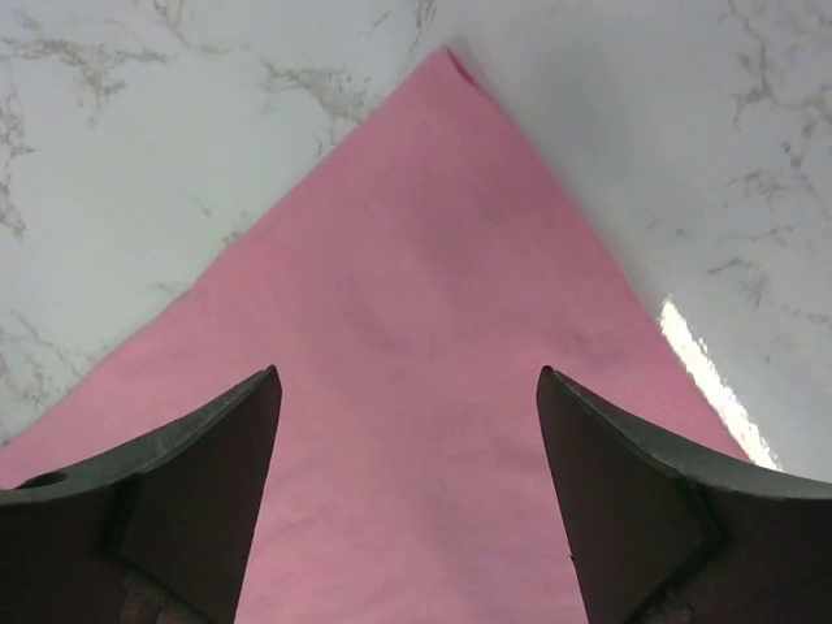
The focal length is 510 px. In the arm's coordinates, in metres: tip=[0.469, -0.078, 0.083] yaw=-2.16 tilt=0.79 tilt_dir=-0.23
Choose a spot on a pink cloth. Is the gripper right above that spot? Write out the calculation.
Pink cloth: at (429, 269)
Spot straight below the gripper: (463, 341)
Error right in the picture ≈ -0.014 m
Error up in the picture ≈ 0.029 m
Picture right, in the arm's axes = (cos(yaw), sin(yaw)) = (cos(-2.16), sin(-2.16)) = (-0.556, -0.831)
Picture up, in the arm's axes = (-sin(yaw), cos(yaw)) = (0.831, -0.556)
Move = error right · picture right + error up · picture up = -0.014 · (-0.556, -0.831) + 0.029 · (0.831, -0.556) = (0.032, -0.004) m
New position = tip + move = (0.469, -0.078) + (0.032, -0.004) = (0.501, -0.082) m
Distance to move = √(0.032² + (-0.004)²) = 0.032 m
Lined up (within 0.02 m)? 0.032 ≥ 0.02, so no
